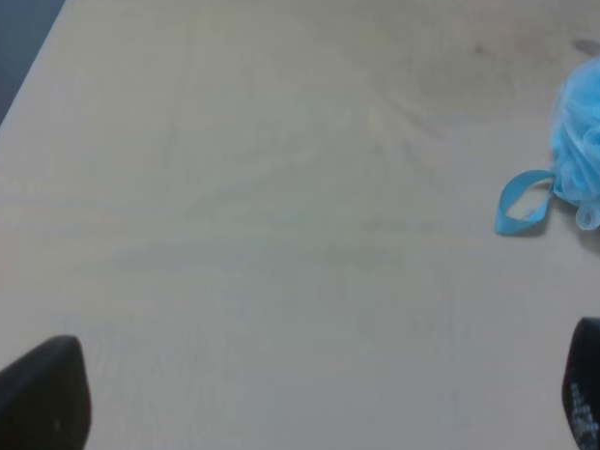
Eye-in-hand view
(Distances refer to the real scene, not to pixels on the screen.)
Operator: what is distance between point (250, 361) and point (101, 398)
Robot: Straight line: 8.9 centimetres.
Operator: what's the real distance point (261, 440) to point (212, 52)
Robot: I'd say 32.1 centimetres.
Operator: Do you think point (371, 204) or point (250, 361) is closer to the camera?
Robot: That's point (250, 361).
Operator: How far is it from point (371, 204) over to point (408, 327)?
Robot: approx 9.6 centimetres
Operator: Say the depth of point (392, 435).
Robot: Around 33.7 centimetres.
Operator: How far back from point (408, 327) is point (212, 52) along the optical axis?
Robot: I'd say 13.0 centimetres.
Operator: Is it more than 70 centimetres from the camera to point (261, 440)?
Robot: No
Operator: What is the distance between the camera and point (101, 398)?
Robot: 34.8 centimetres from the camera.
